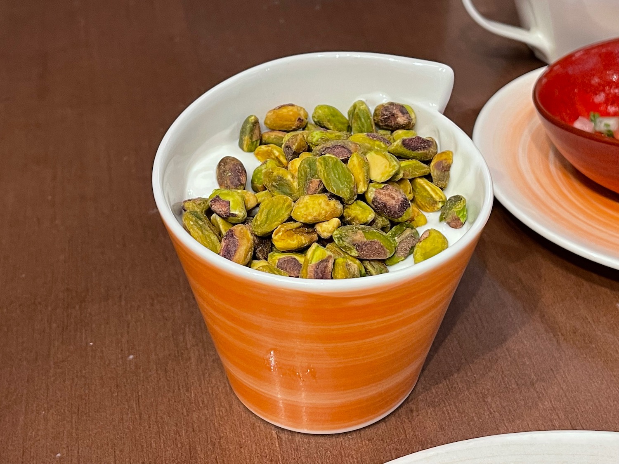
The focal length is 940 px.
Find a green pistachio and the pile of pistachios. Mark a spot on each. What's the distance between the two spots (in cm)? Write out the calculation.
Green pistachio: at (364, 242), depth ≈ 24.0 cm
Pile of pistachios: at (329, 194), depth ≈ 24.9 cm
Gap in the image plane ≈ 1.5 cm
Depth gap = 24.9 − 24.0 = 0.9 cm
Straight-line distance = √(gap in the image plane² + depth gap²) = √(1.5² + 0.9²) = 1.7 cm
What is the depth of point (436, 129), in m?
0.276
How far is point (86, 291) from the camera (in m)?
0.310
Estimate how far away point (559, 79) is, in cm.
34.5
